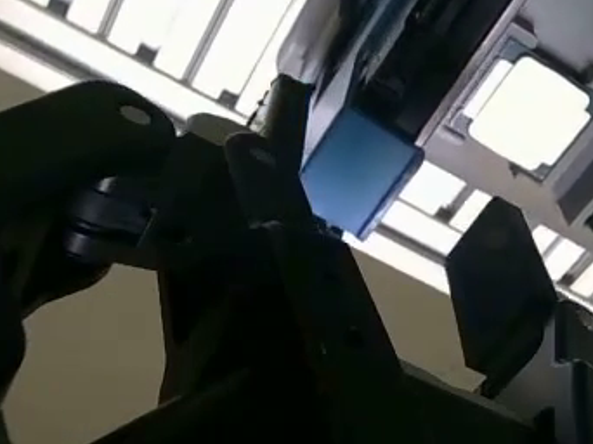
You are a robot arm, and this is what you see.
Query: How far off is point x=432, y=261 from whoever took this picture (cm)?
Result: 35.0cm
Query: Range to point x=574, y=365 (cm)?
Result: 9.9cm
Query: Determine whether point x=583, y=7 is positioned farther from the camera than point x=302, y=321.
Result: yes
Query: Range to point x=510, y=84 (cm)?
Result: 27.4cm
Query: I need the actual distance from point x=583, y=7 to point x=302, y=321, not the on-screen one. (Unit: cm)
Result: 24.0cm
